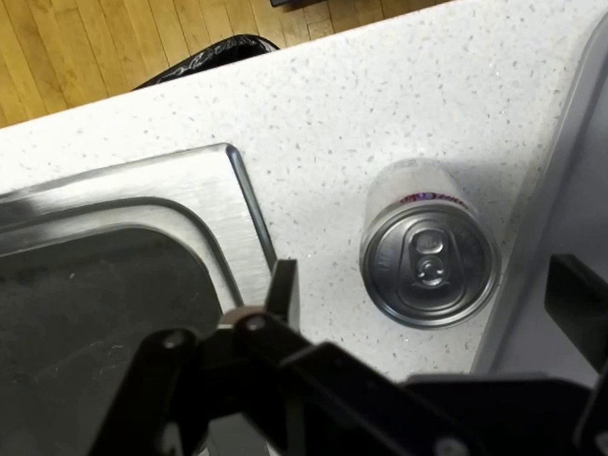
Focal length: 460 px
Query: Give me the range from the camera to the point at 282,92.
[A] 27.2 cm
[B] 56.5 cm
Result: [A]
Query: Give me the range from the camera to the steel sink at 212,183.
[A] 29.2 cm
[B] 14.8 cm
[C] 41.0 cm
[D] 20.8 cm
Result: [A]
Query: Give me the range from the camera to the point at 420,27.
[A] 13.1 cm
[B] 25.0 cm
[C] 6.9 cm
Result: [B]
Query: Give me the range from the camera to the point at 484,145.
[A] 26.2 cm
[B] 6.8 cm
[C] 51.2 cm
[D] 13.4 cm
Result: [A]
Query: Give me the range from the camera to the point at 218,149.
[A] 60.5 cm
[B] 28.6 cm
Result: [B]
Query: Give me the range from the camera to the point at 225,54.
[A] 61.9 cm
[B] 119.9 cm
Result: [A]
Query: In this picture, how far from the camera is the point at 407,160?
[A] 55.0 cm
[B] 113.7 cm
[C] 26.6 cm
[D] 12.9 cm
Result: [C]
Query: How far is it from the point at 420,27 over to the steel sink at 212,183?
[A] 3.4 cm
[B] 15.2 cm
[C] 32.5 cm
[D] 7.2 cm
Result: [B]
